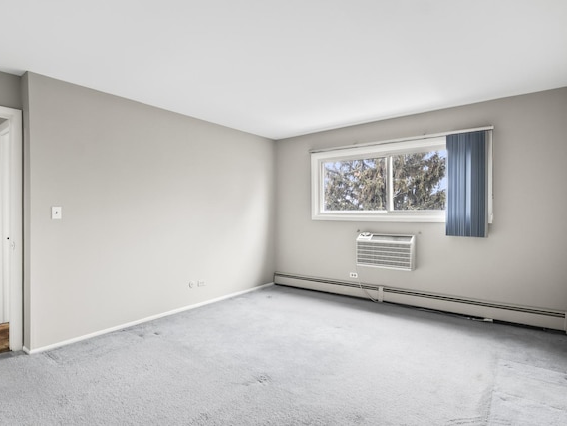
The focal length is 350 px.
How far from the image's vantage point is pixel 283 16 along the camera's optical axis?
214 centimetres

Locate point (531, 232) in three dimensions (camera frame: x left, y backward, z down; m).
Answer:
(-2.51, -3.66, 0.20)

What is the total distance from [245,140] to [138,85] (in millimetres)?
2032

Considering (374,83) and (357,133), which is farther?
(357,133)

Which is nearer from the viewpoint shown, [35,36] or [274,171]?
[35,36]

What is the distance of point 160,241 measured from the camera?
12.9 ft

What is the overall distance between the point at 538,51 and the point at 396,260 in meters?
2.51

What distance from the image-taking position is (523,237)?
3703 millimetres

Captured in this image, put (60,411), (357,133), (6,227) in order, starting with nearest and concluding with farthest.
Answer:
(60,411), (6,227), (357,133)

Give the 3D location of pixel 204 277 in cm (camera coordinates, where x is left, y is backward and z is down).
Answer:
(100, -444, 82)

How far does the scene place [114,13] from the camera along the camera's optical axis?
208cm

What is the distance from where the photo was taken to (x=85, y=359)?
9.12ft

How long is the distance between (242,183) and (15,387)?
339 cm

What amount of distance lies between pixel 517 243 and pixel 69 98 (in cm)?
460

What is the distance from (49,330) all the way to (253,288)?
2740 mm

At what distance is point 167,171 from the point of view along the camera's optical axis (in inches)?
157

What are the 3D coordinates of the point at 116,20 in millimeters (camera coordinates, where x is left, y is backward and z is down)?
(1039, -2154, -1193)

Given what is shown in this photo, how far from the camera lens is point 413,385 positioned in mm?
2425

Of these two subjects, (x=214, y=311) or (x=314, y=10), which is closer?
(x=314, y=10)

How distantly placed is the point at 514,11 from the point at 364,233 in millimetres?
3014

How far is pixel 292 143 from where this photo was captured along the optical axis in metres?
5.51

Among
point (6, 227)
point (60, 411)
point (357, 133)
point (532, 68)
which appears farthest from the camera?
point (357, 133)

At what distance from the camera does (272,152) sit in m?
5.63
